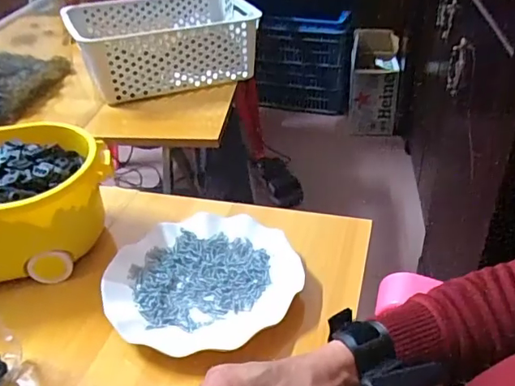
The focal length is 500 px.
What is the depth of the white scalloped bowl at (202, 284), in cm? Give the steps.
Edge pixels: (100, 284), (305, 284)
Real span ≈ 20.2 cm
Span in pixels = 305 - 100 = 205 px
Depth = focal length · real span / span in pixels = 500 · 20.2 / 205 = 49.3 cm
